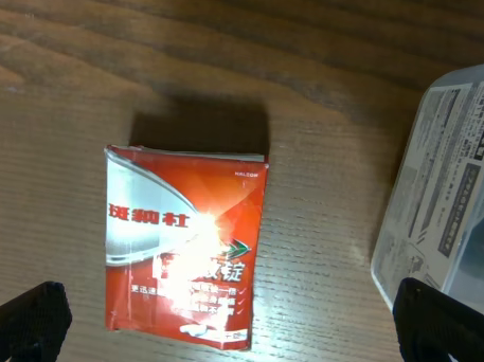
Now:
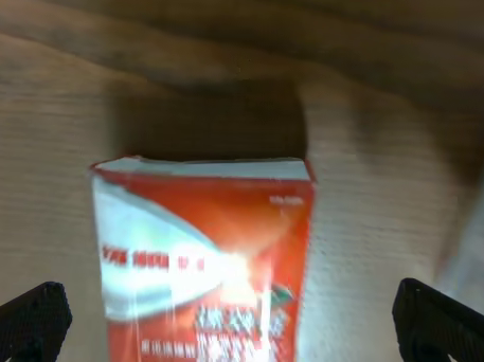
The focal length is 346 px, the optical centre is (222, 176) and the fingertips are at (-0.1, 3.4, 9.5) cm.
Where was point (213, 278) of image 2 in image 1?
[190, 232]
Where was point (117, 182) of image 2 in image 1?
[125, 156]
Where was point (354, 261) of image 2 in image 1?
[304, 242]
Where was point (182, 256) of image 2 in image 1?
[169, 214]
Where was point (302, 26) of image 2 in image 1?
[269, 59]
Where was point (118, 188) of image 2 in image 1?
[126, 161]
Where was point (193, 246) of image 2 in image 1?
[177, 206]
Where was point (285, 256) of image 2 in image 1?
[244, 217]
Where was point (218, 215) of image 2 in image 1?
[197, 184]
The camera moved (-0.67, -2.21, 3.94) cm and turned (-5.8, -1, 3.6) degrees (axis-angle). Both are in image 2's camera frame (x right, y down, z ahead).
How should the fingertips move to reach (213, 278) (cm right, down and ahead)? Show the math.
In image 1: (190, 232)
Lens distortion: small
With the camera's turn undone = (190, 232) rotated by (5.8, 1, -3.6) degrees = (199, 198)
Parallax in y = 198 − 278 = -80 px
Pixels from centre = 198 − 176 = 22 px
Depth = (focal length × move down − pixels from centre × move ahead) / parallax = (346 × (-2.21) − 22 × 3.94) / (-80) = (-764.66 − 86.68) / (-80) = -851.34 / (-80) = 10.6 cm
Right of the camera = (x − centre x) × depth / focal length = (213 − 222) × 10.6 / 346 = -0.3 cm
Down from the camera = (y − centre y) × depth / focal length = (278 − 176) × 10.6 / 346 = 3.1 cm
From the fingertips = (right, down, depth) − fingertips = (-0.3, 3.1, 10.6) − (-0.1, 3.4, 9.5) = (-0.2, -0.3, 1.1) cm
Between the fingers? maybe
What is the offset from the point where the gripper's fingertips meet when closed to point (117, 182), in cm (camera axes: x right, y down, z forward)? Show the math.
In image 1: (125, 156)
Lens distortion: small
With the camera's turn undone = (125, 156) rotated by (5.8, 1, -3.6) degrees = (128, 127)
Parallax in y = 127 − 182 = -55 px
Pixels from centre = 127 − 176 = -49 px
Depth = (focal length × move down − pixels from centre × move ahead) / parallax = (346 × (-2.21) − (-49) × 3.94) / (-55) = (-764.66 − (-193.06)) / (-55) = -571.6 / (-55) = 10.4 cm
Right of the camera = (x − centre x) × depth / focal length = (117 − 222) × 10.4 / 346 = -3.2 cm
Down from the camera = (y − centre y) × depth / focal length = (182 − 176) × 10.4 / 346 = 0.2 cm
From the fingertips = (right, down, depth) − fingertips = (-3.2, 0.2, 10.4) − (-0.1, 3.4, 9.5) = (-3.1, -3.2, 0.9) cm
Between the fingers? no
